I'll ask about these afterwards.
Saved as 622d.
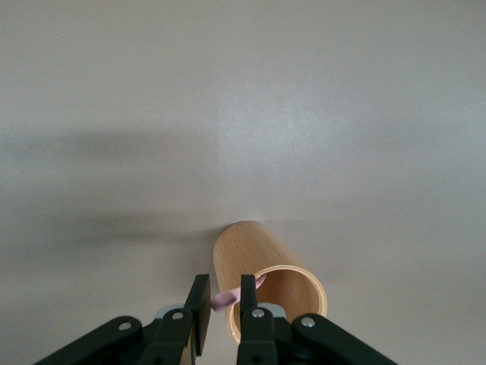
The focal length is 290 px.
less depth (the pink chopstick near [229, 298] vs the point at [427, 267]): pink chopstick near [229, 298]
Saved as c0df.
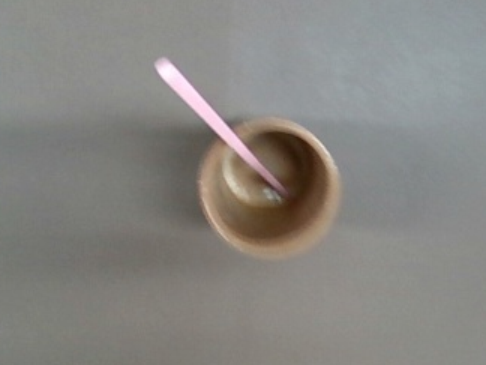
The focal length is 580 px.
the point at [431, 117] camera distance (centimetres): 45
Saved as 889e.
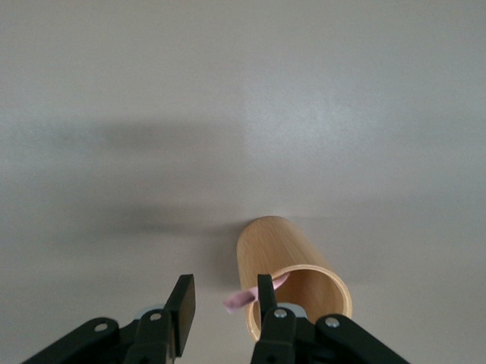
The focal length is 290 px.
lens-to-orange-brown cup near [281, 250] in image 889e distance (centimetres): 24
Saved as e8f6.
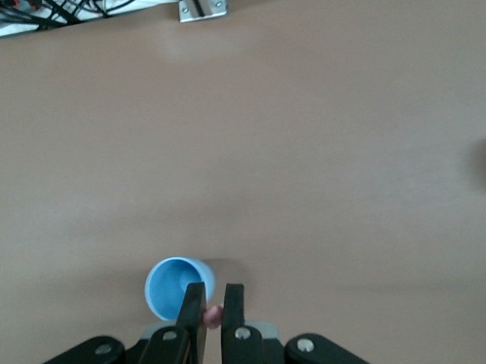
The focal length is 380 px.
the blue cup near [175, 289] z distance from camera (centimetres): 53
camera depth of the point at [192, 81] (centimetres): 61
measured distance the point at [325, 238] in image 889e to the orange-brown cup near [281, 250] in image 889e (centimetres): 12
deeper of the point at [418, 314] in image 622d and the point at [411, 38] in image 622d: point at [418, 314] in image 622d
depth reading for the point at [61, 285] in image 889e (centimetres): 33
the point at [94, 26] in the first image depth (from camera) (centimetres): 29
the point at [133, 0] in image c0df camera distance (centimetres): 45
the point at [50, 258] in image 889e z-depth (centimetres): 33
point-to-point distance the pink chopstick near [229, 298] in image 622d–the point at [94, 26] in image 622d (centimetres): 29
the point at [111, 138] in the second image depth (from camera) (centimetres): 47
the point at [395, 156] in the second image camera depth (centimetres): 46
